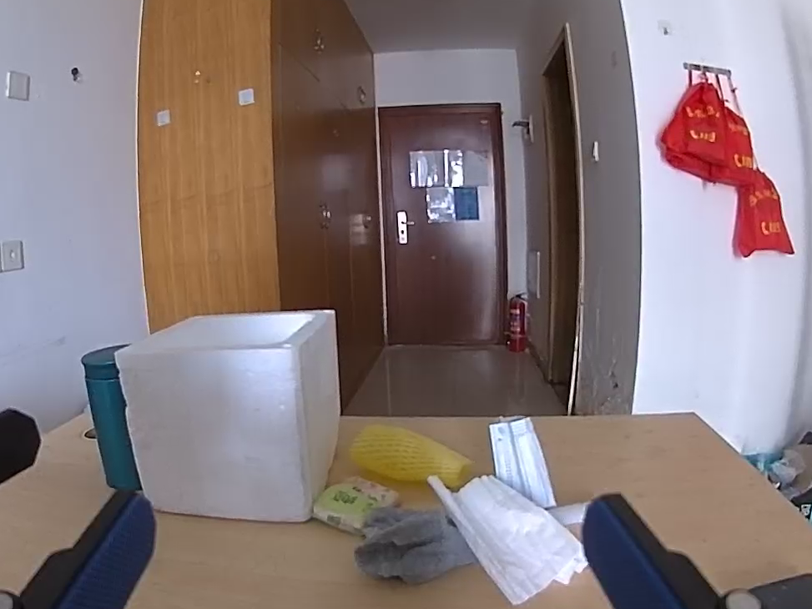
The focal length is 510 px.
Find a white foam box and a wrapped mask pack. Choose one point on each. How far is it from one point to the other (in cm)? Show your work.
White foam box: at (234, 420), depth ≈ 40.9 cm
Wrapped mask pack: at (520, 461), depth ≈ 42.1 cm
Gap across the image ≈ 24.4 cm
Depth gap = 42.1 − 40.9 = 1.2 cm
Distance = √(gap across the image² + depth gap²) = √(24.4² + 1.2²) = 24.4 cm
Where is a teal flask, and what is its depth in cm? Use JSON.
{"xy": [109, 415], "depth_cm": 47.3}
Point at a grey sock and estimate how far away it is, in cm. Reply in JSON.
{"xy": [410, 545], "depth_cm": 33.7}
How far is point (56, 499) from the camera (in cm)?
45.9
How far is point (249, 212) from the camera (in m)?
1.77
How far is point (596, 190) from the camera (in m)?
1.94
